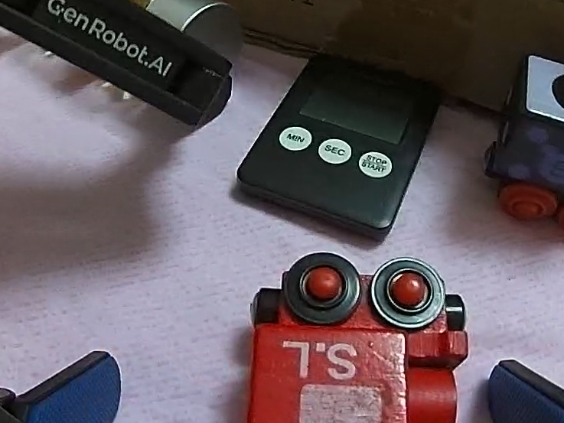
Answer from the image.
[request] Is the width of the black timer above 0.09 m?
(a) Yes
(b) No
[reply] b
[request] Which is nearest the camera out of the red toy train at (x=356, y=356) and the black timer?
(a) the red toy train
(b) the black timer
[reply] a
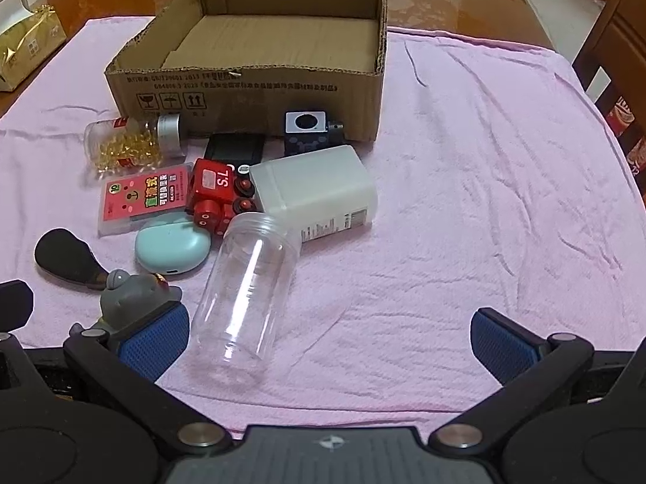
[request] Is the width of the white container at (x=321, y=192) above 0.054 m?
(a) No
(b) Yes
[reply] b
[request] Which is nearest the camera out of the cardboard box at (x=240, y=51) and the pink cloth?
(a) the cardboard box
(b) the pink cloth
[reply] b
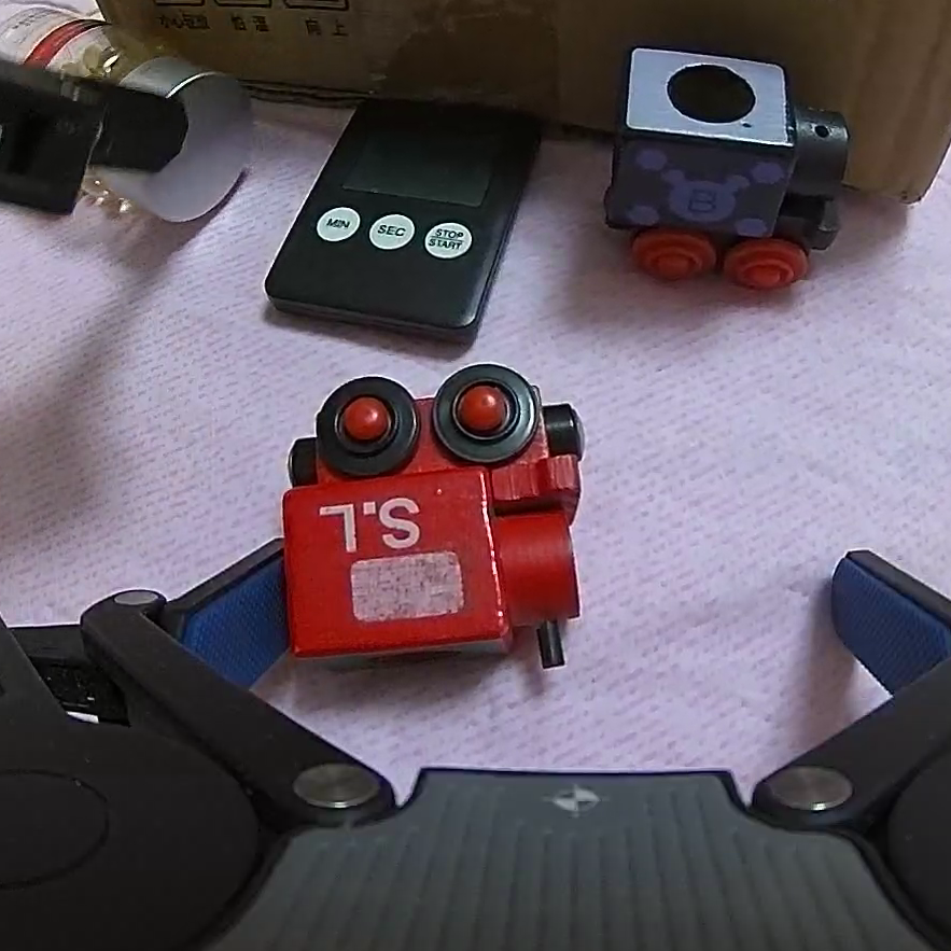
[request] Is the width of the red toy train at (x=425, y=512) above 0.03 m?
(a) Yes
(b) No
[reply] a
[request] Which is nearest the camera out of the black timer and the red toy train at (x=425, y=512)?
(a) the black timer
(b) the red toy train
[reply] b
